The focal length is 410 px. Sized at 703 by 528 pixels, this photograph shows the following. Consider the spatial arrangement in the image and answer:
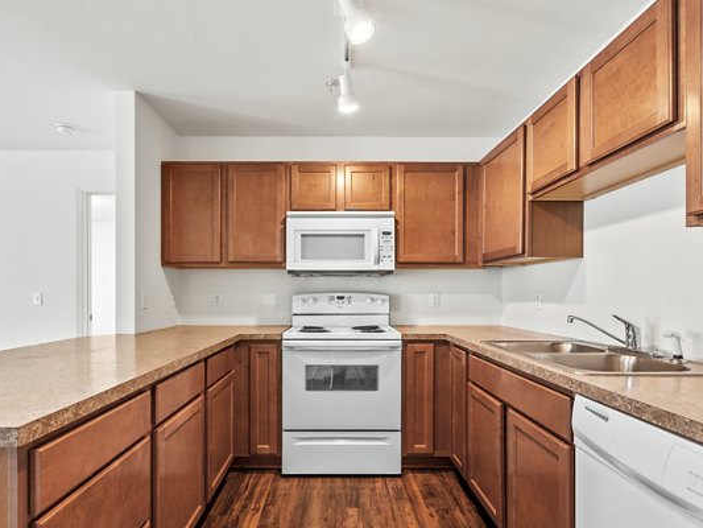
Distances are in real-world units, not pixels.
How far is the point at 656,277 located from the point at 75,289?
4021 mm

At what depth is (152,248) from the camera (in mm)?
2726

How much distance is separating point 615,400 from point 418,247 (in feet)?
6.39

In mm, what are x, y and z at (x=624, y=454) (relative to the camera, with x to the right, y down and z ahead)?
(663, 463, 1000)

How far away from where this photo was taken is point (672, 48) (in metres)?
1.24

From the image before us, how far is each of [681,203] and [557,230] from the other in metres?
0.66

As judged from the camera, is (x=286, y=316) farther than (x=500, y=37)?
Yes

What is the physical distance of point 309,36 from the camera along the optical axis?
1.91 m

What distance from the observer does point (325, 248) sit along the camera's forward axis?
2.87m

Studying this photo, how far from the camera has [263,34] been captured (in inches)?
74.7

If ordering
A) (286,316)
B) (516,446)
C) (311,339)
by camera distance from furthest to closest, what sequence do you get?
(286,316) → (311,339) → (516,446)

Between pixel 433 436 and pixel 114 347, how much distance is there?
192 centimetres

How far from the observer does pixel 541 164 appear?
204cm

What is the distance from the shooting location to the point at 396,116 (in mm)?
2826

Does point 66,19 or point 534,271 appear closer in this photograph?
point 66,19

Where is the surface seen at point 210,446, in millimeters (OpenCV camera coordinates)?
(-722, 934, 2096)

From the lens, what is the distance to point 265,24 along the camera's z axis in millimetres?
1818

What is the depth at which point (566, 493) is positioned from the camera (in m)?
1.31

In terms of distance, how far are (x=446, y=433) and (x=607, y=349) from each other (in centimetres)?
118

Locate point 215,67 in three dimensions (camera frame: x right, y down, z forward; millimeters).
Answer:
(-724, -1043, 2184)

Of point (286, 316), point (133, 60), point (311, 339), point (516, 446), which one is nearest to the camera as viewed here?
point (516, 446)

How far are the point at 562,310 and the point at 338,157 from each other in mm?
1929

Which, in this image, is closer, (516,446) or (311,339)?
(516,446)
